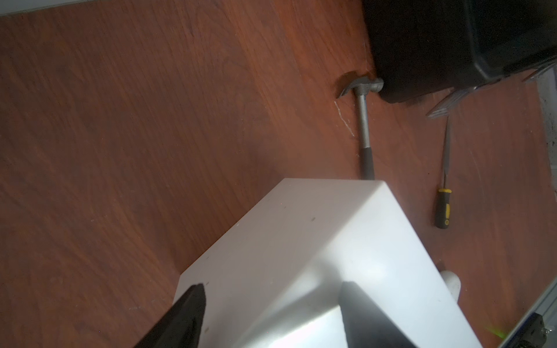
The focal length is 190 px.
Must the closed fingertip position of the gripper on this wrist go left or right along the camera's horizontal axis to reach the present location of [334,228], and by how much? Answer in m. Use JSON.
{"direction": "right", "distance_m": 0.033}

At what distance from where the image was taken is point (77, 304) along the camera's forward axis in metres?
0.180

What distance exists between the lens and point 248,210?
0.228 meters

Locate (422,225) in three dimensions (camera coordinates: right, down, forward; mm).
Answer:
(243, 75, 320)

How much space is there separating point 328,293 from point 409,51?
0.261m

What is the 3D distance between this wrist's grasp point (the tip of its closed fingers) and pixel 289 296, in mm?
9

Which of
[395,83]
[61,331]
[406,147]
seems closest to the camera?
[61,331]

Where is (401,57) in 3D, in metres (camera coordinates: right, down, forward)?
(0.153, -0.135, 0.235)

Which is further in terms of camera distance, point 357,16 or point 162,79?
point 357,16

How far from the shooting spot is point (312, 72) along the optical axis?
25.2cm

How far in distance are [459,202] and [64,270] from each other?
548 mm

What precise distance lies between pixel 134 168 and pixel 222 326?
0.535 feet

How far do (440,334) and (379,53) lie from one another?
0.289m

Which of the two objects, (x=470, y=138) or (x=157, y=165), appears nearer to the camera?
(x=157, y=165)

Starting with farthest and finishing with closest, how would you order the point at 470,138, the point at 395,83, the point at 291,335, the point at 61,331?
the point at 470,138
the point at 395,83
the point at 61,331
the point at 291,335

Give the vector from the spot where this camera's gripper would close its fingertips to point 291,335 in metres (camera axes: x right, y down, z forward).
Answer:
(0.008, 0.024, 0.002)

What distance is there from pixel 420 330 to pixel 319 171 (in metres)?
0.169

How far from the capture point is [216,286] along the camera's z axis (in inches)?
5.65

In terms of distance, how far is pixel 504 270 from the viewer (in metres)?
0.391

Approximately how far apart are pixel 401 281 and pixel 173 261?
20.4 centimetres

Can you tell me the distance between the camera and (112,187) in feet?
0.613

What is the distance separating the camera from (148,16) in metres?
0.196

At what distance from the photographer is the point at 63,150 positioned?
0.175 metres

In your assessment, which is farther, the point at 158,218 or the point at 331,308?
the point at 158,218

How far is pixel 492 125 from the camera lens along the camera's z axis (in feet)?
1.206

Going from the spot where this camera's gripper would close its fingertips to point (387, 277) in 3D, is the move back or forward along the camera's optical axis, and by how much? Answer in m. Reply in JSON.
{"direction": "forward", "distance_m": 0.019}

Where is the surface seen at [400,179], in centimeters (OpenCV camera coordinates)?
(19.6, 0.4, 30.2)
